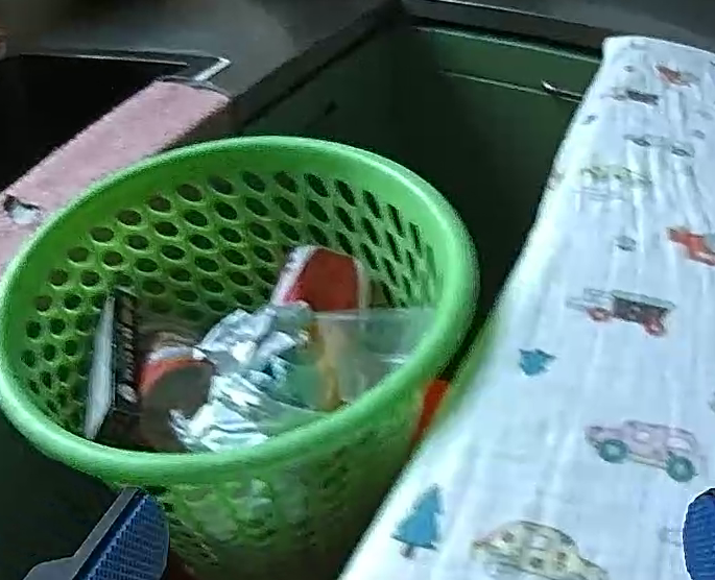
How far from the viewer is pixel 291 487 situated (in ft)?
0.969

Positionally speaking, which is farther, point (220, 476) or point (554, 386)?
point (554, 386)

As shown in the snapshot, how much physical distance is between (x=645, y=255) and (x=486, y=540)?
0.207 m

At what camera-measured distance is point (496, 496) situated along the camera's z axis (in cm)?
24.3

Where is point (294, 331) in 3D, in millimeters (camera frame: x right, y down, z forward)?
(-30, 19, 306)

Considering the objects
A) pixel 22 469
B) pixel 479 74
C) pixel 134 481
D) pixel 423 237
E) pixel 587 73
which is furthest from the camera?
pixel 479 74

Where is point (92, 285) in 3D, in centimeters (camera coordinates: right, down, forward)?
(-18.0, -0.4, 41.0)

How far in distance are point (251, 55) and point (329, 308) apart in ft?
1.218

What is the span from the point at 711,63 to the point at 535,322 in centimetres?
47.9

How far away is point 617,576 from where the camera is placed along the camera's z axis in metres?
0.211

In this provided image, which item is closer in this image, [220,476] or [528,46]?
[220,476]

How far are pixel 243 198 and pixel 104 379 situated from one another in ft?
0.582

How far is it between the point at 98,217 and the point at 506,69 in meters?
0.589

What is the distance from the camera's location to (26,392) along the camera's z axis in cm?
28.9

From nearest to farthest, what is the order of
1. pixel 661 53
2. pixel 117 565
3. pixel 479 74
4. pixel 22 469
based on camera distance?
pixel 117 565 → pixel 22 469 → pixel 661 53 → pixel 479 74

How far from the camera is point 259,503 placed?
0.297 metres

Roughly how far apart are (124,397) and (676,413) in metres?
0.271

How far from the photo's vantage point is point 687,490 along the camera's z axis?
0.770 feet

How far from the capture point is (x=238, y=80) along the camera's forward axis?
0.593 meters

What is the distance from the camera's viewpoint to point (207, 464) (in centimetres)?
24.4

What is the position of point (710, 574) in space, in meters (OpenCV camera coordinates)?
(0.060, 0.049, 0.091)

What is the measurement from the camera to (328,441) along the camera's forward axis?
25.3cm

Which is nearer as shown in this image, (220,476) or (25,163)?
(220,476)
